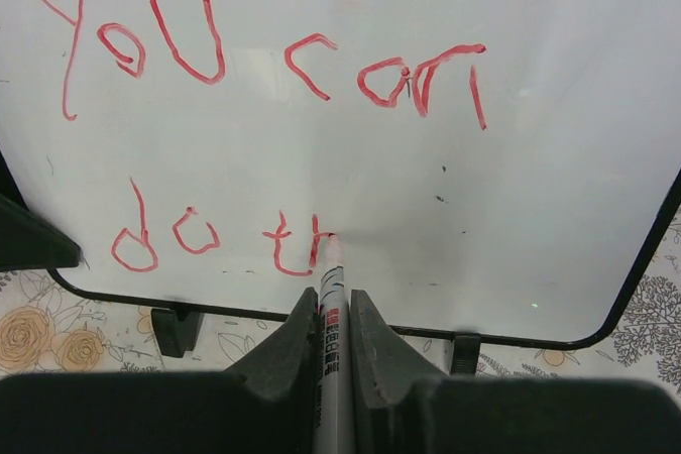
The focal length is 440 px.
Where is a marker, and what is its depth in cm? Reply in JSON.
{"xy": [334, 453], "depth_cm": 7.9}
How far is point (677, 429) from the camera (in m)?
0.03
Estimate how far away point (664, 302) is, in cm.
25.1
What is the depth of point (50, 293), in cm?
27.5
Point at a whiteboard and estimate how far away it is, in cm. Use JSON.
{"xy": [473, 128], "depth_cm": 16.8}
